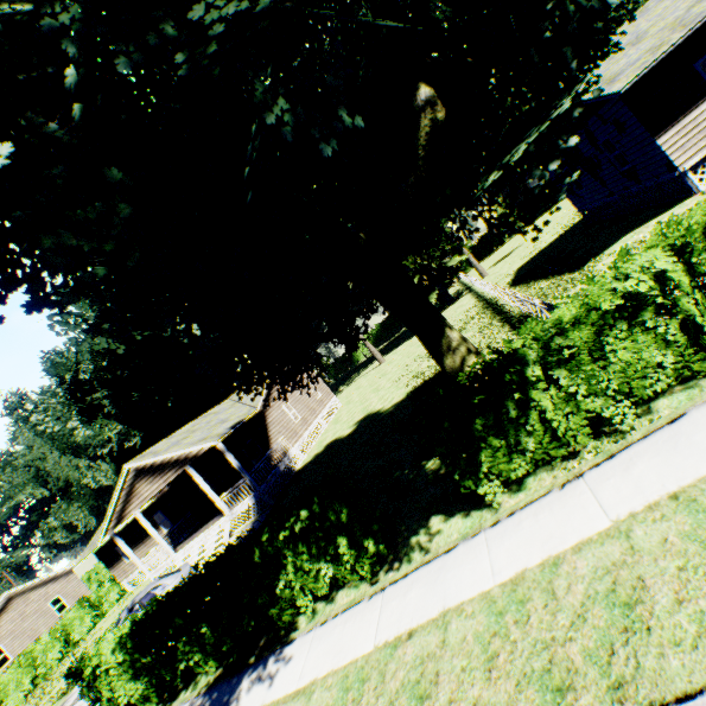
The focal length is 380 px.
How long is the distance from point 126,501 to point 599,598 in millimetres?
24811

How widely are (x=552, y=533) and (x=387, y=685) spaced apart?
3.04 m

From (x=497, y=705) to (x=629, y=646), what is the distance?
1474 millimetres

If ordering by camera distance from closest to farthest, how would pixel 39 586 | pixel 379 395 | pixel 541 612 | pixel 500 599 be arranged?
pixel 541 612
pixel 500 599
pixel 379 395
pixel 39 586

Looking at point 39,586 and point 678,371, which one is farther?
point 39,586

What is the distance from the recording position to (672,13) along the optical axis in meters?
12.8

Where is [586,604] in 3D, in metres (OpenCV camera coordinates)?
(2.55, 2.73, 4.19)

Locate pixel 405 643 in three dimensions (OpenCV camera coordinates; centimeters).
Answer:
(76, 420, 561)

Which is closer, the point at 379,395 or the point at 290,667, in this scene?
the point at 290,667

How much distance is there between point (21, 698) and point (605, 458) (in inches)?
1421

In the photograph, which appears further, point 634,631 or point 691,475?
point 691,475

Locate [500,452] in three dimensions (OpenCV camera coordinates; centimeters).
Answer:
(248, 167, 642)

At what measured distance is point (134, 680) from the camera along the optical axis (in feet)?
32.7

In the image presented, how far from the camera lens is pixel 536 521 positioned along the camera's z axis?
5717 mm

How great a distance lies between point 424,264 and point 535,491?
3334 cm

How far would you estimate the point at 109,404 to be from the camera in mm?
40878

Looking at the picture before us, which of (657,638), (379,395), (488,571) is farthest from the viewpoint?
(379,395)

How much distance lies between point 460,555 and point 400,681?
1928 millimetres

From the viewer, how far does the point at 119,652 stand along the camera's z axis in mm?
9855

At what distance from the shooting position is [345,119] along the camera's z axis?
303cm

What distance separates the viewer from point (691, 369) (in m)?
5.80

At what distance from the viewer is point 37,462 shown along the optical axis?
213 feet

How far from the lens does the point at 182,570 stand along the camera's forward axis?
54.2 feet
